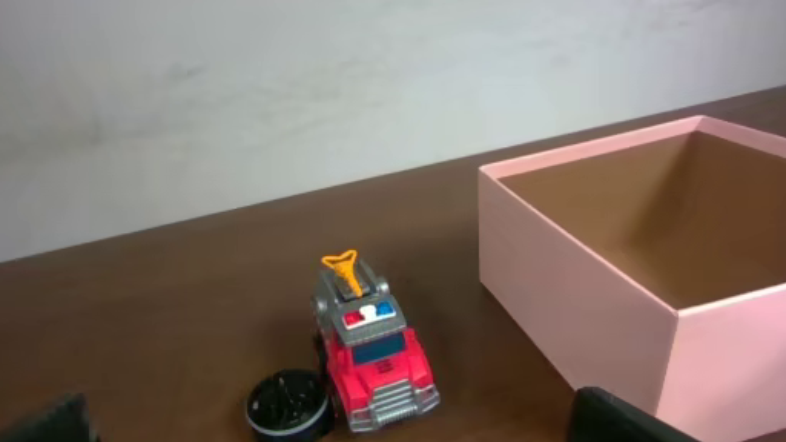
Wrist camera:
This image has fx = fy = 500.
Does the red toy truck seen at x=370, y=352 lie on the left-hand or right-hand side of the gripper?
right
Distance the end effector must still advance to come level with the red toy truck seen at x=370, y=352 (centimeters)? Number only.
15.8
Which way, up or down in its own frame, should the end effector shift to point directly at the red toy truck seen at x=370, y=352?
down
